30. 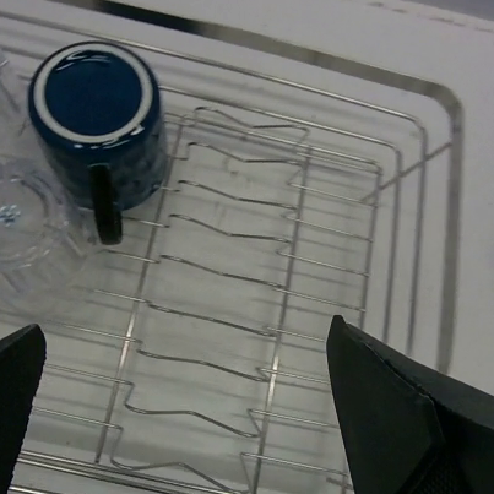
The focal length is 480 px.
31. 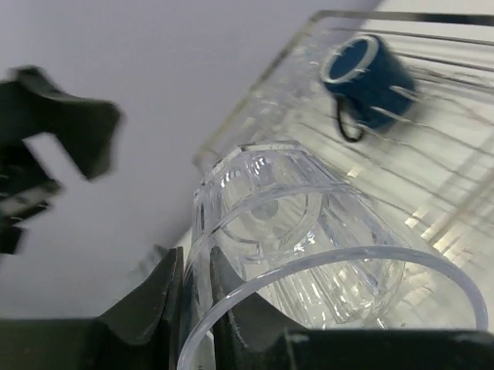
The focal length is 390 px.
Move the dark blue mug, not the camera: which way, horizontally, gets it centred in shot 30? right
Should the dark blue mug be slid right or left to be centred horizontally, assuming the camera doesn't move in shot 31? left
